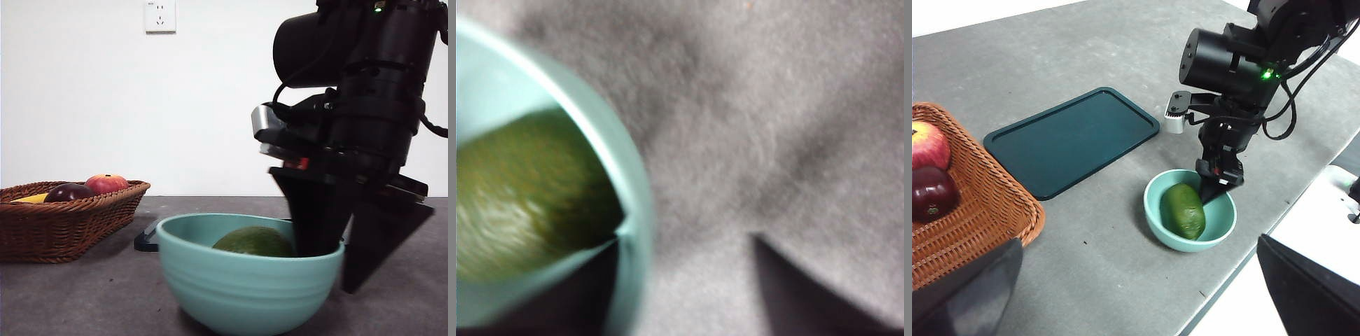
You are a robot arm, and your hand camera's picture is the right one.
so is the teal bowl @ (1150,204) left of the tool tip or what
Answer yes or no.
no
Would a 40 cm advance of the TCP along its approach vector fall short of the wicker basket @ (989,211)? Answer yes or no.
no
Camera view: the dark green tray @ (1074,137) left or right of the gripper?
left
Checking alignment with the wicker basket @ (989,211): does the arm go left or right?
left
After going 20 cm forward, am I still short of the dark green tray @ (1074,137)? Answer yes or no.
yes
Find which of the red apple @ (926,144) and the dark-green avocado @ (1183,211) is closer to the robot's fingertips.
dark-green avocado
